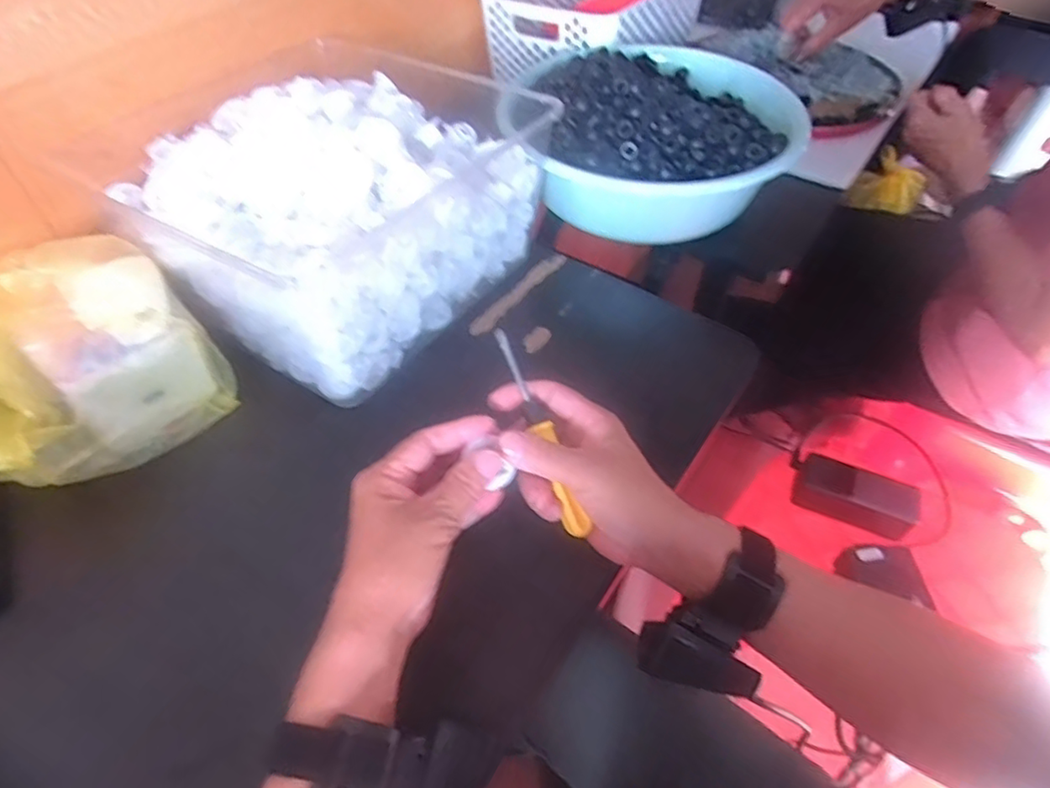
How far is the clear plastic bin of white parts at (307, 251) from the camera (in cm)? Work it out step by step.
Opposite edges: (265, 361), (557, 100)
Actual size ≈ 34.5 cm
Size in the image = √((557 − 265)² + (361 − 100)²) = 392 px
Focal length ≈ 620 px
Depth = focal length × actual size ÷ size in the image = 620 × 34.5 ÷ 392 = 54.6 cm
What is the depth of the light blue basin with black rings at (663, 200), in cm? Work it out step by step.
Opposite edges: (536, 156), (800, 156)
Actual size ≈ 26.6 cm
Size in the image = 800 − 536 = 264 px
Depth = focal length × actual size ÷ size in the image = 620 × 26.6 ÷ 264 = 62.5 cm
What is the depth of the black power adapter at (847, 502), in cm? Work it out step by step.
Opposite edges: (795, 474), (918, 519)
Actual size ≈ 15.4 cm
Size in the image = √((918 − 795)² + (519 − 474)²) = 131 px
Depth = focal length × actual size ÷ size in the image = 620 × 15.4 ÷ 131 = 72.9 cm
